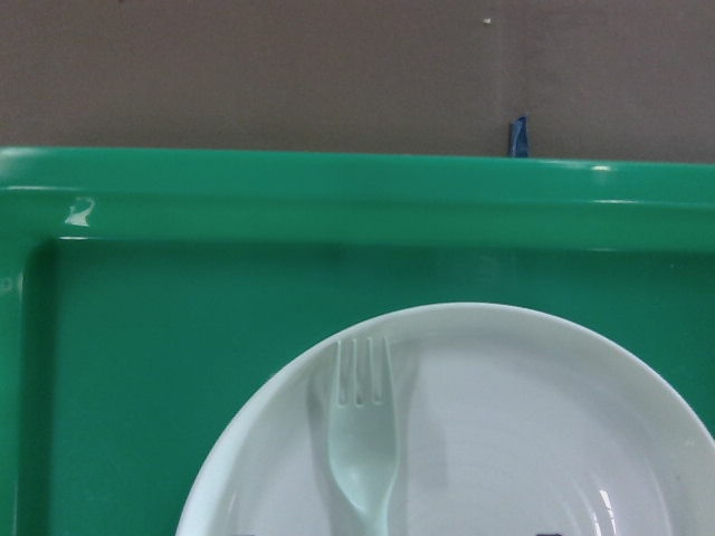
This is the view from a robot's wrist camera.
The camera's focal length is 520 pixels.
- Is distance camera to point (622, 279) smaller than 130 mm?
- No
- How far would I have to move to get from point (311, 114) to point (712, 238) in a straight line in mm? Use a full sentence.
- Measured point to point, point (311, 114) and point (712, 238) are 147 mm apart.
- Less than 300 mm between the lens and point (476, 20)?
- Yes
- Range to point (712, 238) in mm? Use a full sentence.
- The camera sees point (712, 238) at a depth of 177 mm.
- what is distance between point (609, 136) and point (551, 517)
(in mm) Use a full sentence.
- The direct distance between point (609, 136) and point (551, 517) works out to 139 mm.
- Depth to point (606, 289), please. (in mm) Use a full sentence.
- Point (606, 289) appears at a camera distance of 189 mm.
